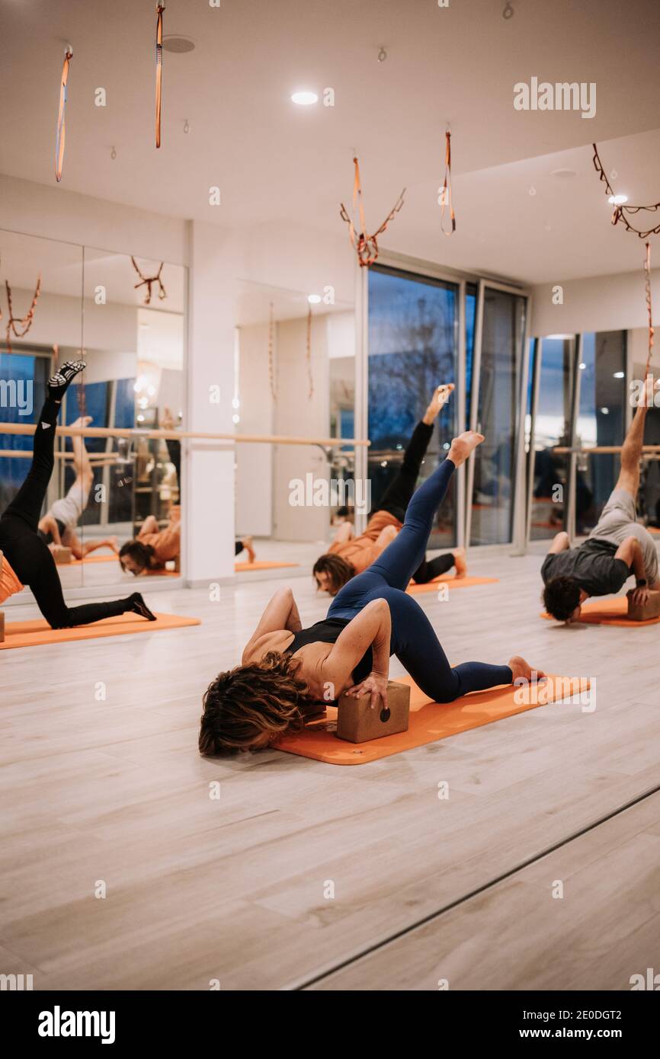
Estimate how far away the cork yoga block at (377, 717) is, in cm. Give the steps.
Endpoints: (336, 723), (410, 703)
Actual size: about 23.8 cm
Size in the image = sqrt((410 - 336)^2 + (723 - 703)^2) = 77 px
Focal length: about 890 px
Distance = focal length * actual size / size in the image = 890 * 23.8 / 77 = 275.1 cm
